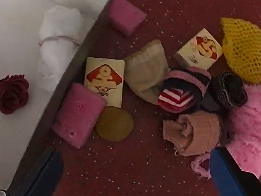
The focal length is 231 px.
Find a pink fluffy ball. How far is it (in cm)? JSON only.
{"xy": [258, 128], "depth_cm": 29.2}
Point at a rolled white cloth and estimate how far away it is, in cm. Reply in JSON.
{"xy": [59, 42], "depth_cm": 27.5}
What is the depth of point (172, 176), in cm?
31.4
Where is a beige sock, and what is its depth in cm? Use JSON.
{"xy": [147, 72], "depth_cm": 30.7}
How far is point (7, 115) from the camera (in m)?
0.28
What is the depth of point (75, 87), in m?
0.28
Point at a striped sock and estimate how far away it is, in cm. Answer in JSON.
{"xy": [181, 94], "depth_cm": 28.0}
